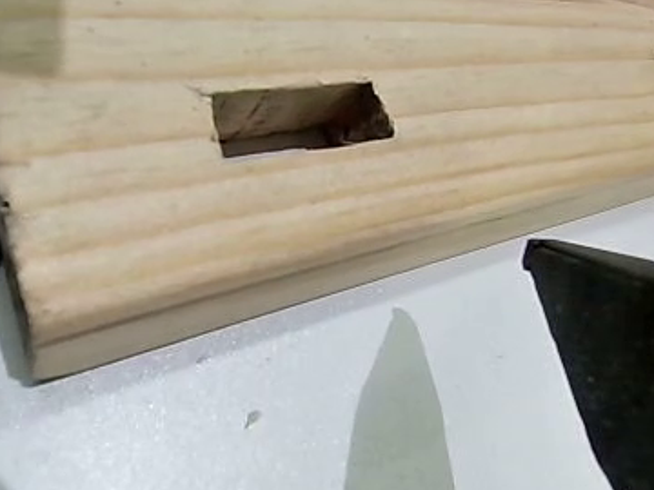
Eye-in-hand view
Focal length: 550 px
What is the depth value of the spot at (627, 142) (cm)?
Around 14.0 centimetres.
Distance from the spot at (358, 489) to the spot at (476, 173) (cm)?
I'd say 6.4 centimetres.
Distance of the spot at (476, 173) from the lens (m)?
Estimated at 0.113 metres.
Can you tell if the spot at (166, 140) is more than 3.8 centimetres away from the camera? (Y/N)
Y
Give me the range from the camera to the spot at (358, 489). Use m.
I'd say 0.103 metres.
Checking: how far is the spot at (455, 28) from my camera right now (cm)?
That's 12.8 centimetres.
